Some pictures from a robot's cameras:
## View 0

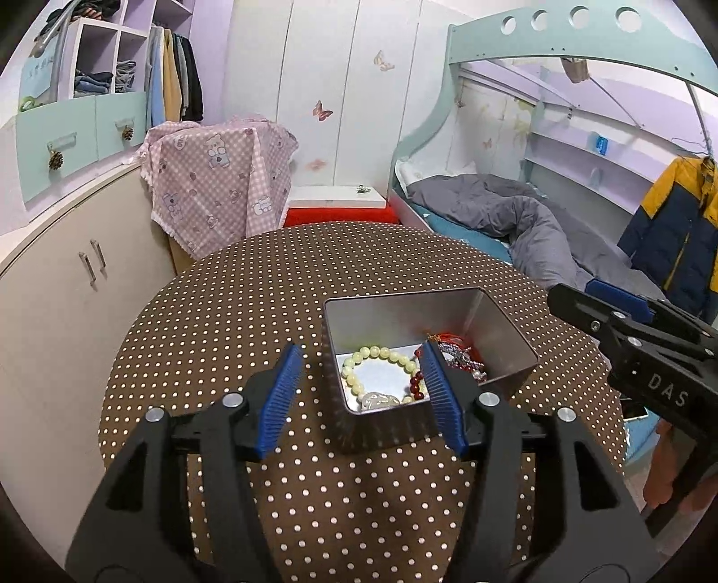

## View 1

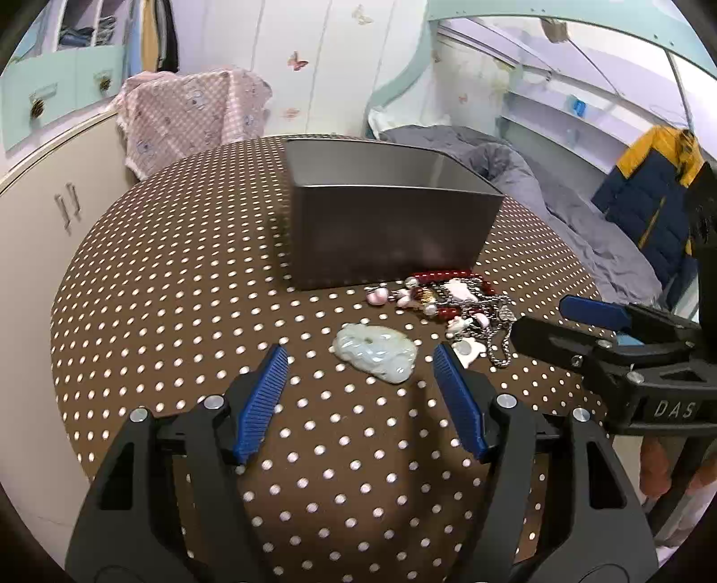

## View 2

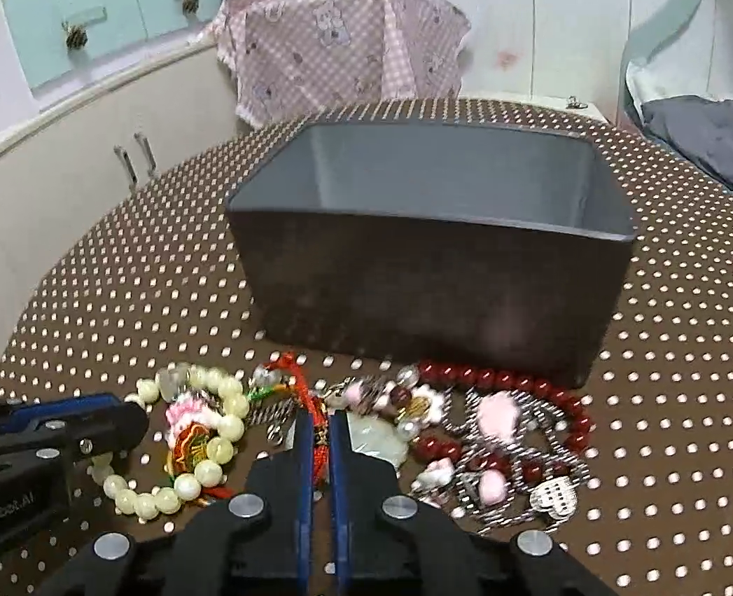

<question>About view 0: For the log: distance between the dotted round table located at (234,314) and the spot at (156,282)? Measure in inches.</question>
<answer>approximately 37.5 in</answer>
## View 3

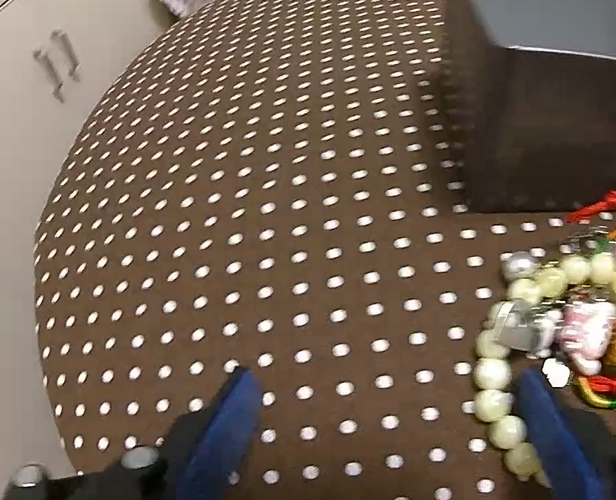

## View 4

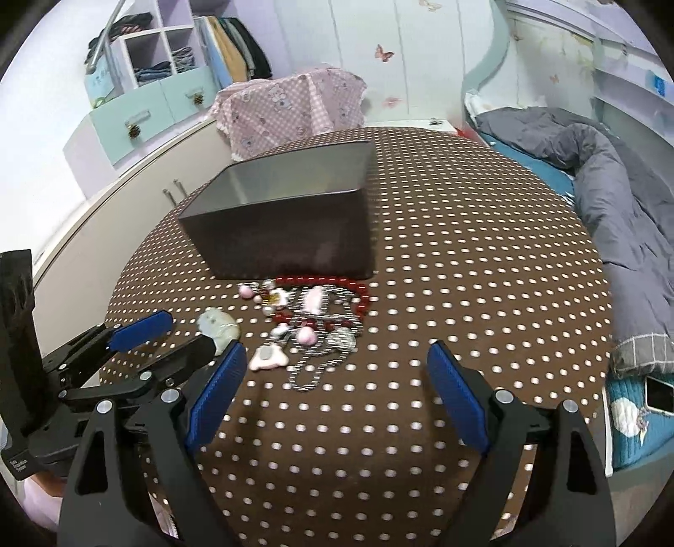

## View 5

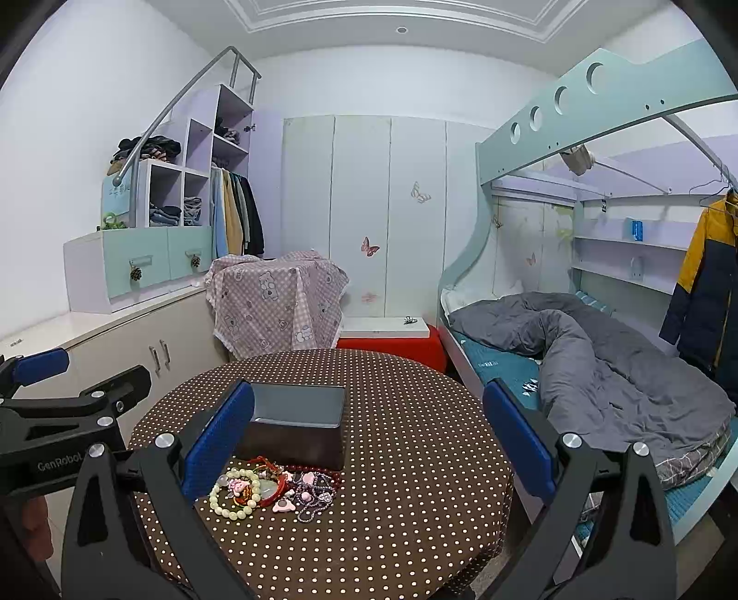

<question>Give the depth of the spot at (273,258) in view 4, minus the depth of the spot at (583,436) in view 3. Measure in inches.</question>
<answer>4.5 in</answer>
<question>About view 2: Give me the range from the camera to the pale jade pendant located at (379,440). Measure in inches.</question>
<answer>approximately 5.5 in</answer>
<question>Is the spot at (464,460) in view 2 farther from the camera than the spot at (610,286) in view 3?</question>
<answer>yes</answer>
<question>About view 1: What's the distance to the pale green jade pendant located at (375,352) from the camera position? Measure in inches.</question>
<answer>approximately 5.3 in</answer>
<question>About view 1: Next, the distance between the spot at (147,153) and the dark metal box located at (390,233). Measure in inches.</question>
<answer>approximately 44.8 in</answer>
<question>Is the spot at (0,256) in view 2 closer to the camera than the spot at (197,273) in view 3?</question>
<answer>no</answer>
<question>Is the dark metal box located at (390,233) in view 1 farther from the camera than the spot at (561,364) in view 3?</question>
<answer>yes</answer>
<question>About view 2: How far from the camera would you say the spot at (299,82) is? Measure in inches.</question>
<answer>approximately 41.6 in</answer>
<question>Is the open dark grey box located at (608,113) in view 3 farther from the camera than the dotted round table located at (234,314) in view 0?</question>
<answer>no</answer>
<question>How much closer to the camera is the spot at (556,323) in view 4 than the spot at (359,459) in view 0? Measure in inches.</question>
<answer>1.5 in</answer>
